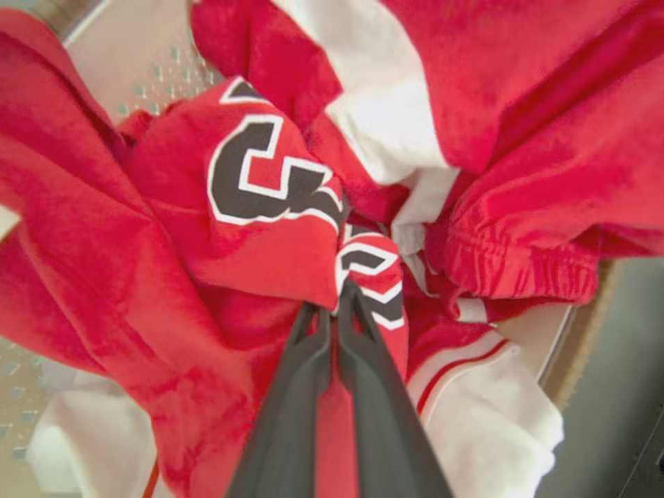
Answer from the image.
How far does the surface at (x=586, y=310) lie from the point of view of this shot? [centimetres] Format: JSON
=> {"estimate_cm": 12.8}
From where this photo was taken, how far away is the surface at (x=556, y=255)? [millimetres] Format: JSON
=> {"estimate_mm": 108}
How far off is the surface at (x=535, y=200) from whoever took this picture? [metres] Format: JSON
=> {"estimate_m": 0.102}
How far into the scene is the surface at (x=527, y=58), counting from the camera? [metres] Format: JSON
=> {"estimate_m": 0.096}
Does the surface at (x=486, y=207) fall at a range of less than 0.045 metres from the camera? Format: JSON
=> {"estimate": false}
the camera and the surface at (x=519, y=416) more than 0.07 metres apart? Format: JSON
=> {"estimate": true}
